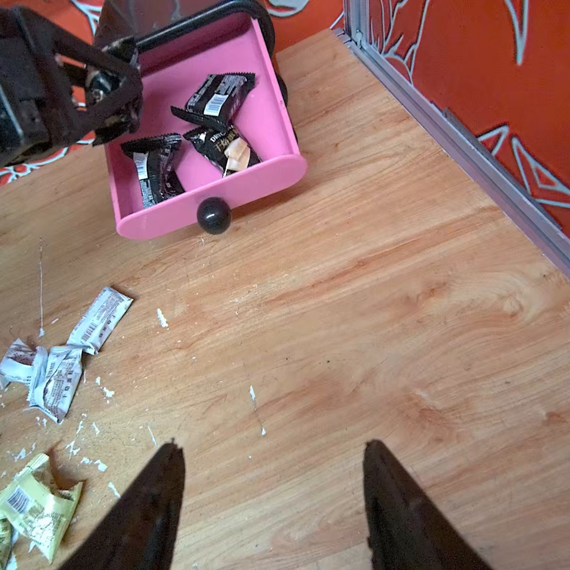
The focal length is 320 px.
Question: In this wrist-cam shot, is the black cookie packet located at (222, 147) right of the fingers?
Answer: No.

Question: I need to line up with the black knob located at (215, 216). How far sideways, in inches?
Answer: 2 inches to the left.

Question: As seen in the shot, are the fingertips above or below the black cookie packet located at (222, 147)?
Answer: Below.

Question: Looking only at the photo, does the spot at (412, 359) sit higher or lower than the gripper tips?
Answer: Higher.

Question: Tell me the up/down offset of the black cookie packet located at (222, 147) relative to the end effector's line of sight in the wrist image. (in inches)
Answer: 2 inches up.

